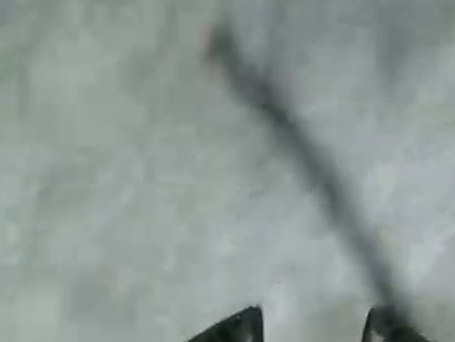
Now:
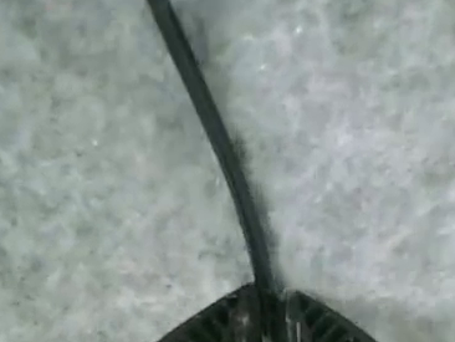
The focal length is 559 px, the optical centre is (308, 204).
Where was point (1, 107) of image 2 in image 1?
[118, 143]
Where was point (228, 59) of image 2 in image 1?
[295, 90]
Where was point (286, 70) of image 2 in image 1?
[342, 95]
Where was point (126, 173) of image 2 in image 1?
[217, 186]
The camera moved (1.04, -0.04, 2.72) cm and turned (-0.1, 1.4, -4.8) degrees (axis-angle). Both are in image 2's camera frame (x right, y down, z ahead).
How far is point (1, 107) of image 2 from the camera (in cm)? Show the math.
In image 1: (118, 143)
Lens distortion: small
Corrected for the turn = (118, 143) rotated by (0.1, -1.4, 4.8) degrees = (108, 125)
Disparity in x = 108 − 1 = 107 px
Pixels from centre = 108 − 308 = -200 px
Depth = (focal length × move right − pixels from centre × move ahead) ÷ disparity = (559 × 1.04 − (-200) × 2.72) ÷ 107 = (581.36 − (-544)) ÷ 107 = 1125.36 ÷ 107 = 10.5 cm
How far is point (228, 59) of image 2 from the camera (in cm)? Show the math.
In image 1: (295, 90)
Lens distortion: small
Corrected for the turn = (295, 90) rotated by (0.1, -1.4, 4.8) degrees = (291, 88)
Disparity in x = 291 − 228 = 63 px
Pixels from centre = 291 − 308 = -17 px
Depth = (focal length × move right − pixels from centre × move ahead) ÷ disparity = (559 × 1.04 − (-17) × 2.72) ÷ 63 = (581.36 − (-46.24)) ÷ 63 = 627.6 ÷ 63 = 10.0 cm
